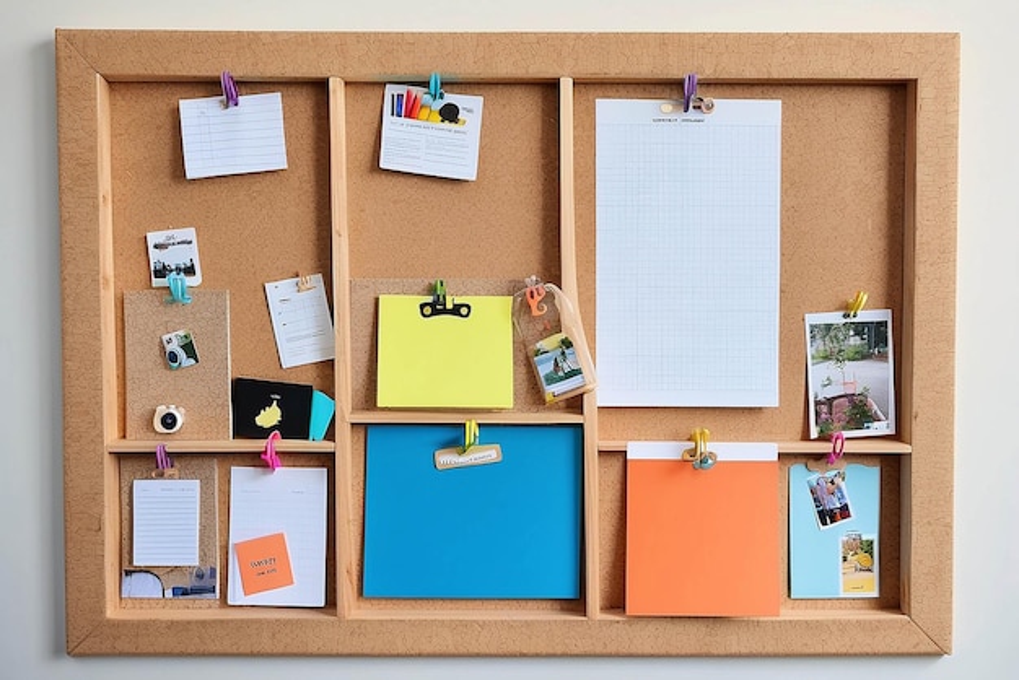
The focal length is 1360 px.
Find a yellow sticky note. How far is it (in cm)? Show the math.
Position in the image: (445, 353)
Endpoints: (378, 353), (511, 355)
Apparent span = sqrt((511 - 378)**2 + (355 - 353)**2) = 133 px
True span ~ 16.1 cm
Depth = focal length * true span / apparent span = 1360 * 16.1 / 133 = 164.6 cm
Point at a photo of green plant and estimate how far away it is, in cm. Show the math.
Position in the image: (850, 374)
Endpoints: (848, 319), (852, 435)
Apparent span = sqrt((852 - 848)**2 + (435 - 319)**2) = 116 px
True span ~ 14.2 cm
Depth = focal length * true span / apparent span = 1360 * 14.2 / 116 = 166.5 cm
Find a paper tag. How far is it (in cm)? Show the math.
Position in the image: (467, 456)
Endpoints: (435, 461), (502, 453)
Apparent span = sqrt((502 - 435)**2 + (461 - 453)**2) = 67 px
True span ~ 8.2 cm
Depth = focal length * true span / apparent span = 1360 * 8.2 / 67 = 166.4 cm
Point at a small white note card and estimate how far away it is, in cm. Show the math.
Position in the image: (233, 135)
Endpoints: (181, 140), (282, 130)
Apparent span = sqrt((282 - 181)**2 + (140 - 130)**2) = 101 px
True span ~ 12.3 cm
Depth = focal length * true span / apparent span = 1360 * 12.3 / 101 = 165.6 cm
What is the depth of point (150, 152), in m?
1.660
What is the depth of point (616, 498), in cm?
167.4
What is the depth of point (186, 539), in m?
1.673
